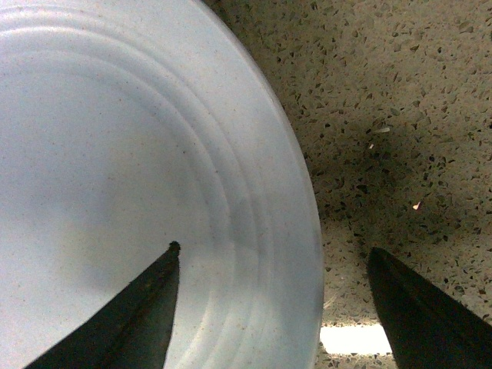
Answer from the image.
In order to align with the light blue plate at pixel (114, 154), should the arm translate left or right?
Left.
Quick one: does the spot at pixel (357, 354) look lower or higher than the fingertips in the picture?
Lower.
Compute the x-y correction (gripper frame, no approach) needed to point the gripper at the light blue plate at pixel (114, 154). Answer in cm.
Left by 5.9 cm, up by 2.2 cm.
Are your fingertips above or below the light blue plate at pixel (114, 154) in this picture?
Below.
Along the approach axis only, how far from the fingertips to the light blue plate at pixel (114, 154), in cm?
3.4 cm.
